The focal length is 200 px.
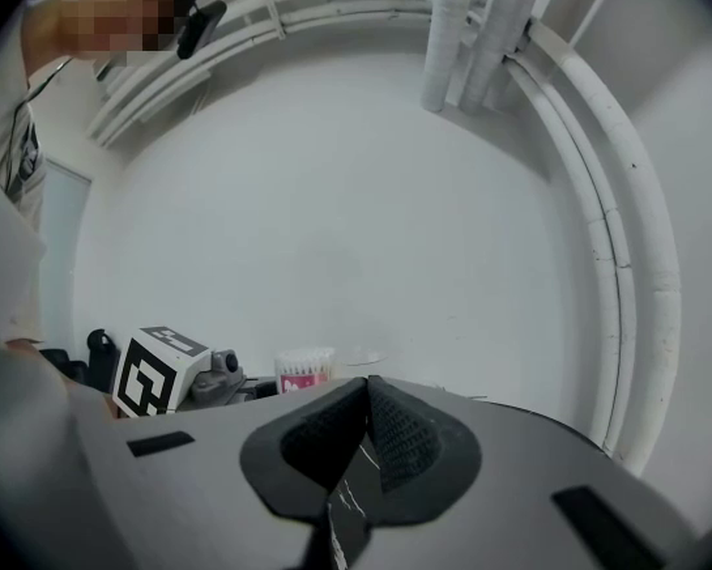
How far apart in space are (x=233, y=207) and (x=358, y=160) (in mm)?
643

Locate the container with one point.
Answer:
(305, 368)

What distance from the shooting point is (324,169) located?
2.642 feet

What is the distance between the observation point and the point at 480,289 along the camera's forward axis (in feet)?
2.273

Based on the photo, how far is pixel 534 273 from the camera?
663 millimetres

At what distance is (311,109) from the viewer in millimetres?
857

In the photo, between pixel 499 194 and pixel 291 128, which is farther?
pixel 291 128

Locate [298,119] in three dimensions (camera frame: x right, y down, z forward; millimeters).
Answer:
(-321, -891, 859)

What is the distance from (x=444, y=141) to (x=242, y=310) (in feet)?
3.946

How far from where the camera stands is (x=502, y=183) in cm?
70.9

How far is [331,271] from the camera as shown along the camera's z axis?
2.496 feet

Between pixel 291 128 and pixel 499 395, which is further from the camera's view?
pixel 291 128

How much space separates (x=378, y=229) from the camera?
0.756 metres

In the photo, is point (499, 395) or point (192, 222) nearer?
point (499, 395)

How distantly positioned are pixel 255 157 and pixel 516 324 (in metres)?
1.461

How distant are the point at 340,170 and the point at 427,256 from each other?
534mm

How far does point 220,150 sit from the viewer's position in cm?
91.0

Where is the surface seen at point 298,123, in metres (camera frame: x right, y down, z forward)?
(-0.316, -0.857, 0.855)
